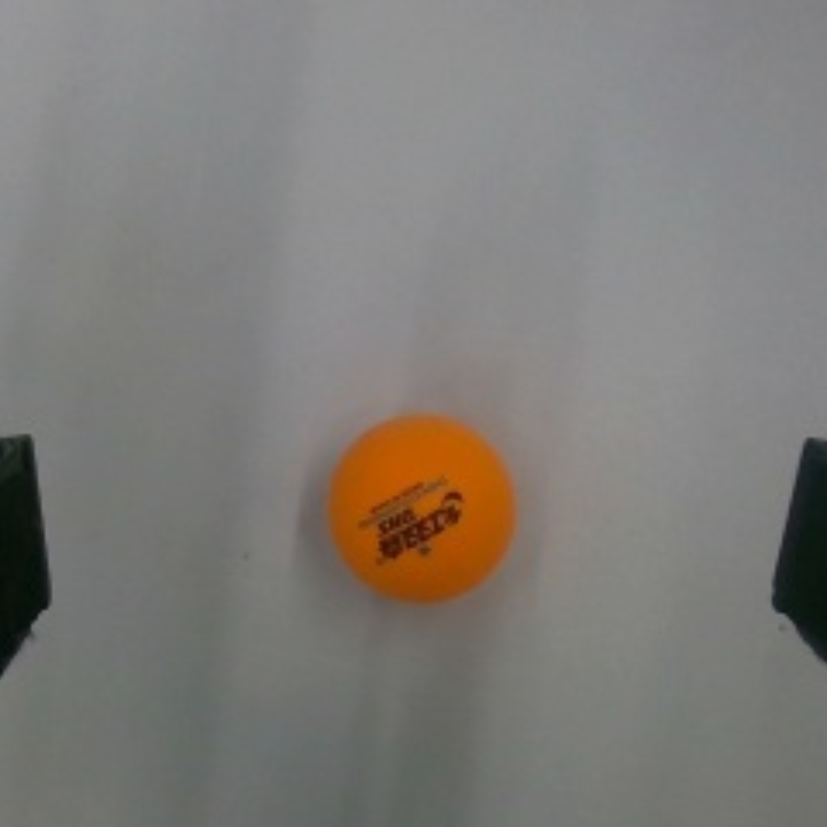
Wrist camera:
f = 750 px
Q: Would a ruler show the ball as wider than 2.5 centimetres? Format: JSON
A: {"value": true}
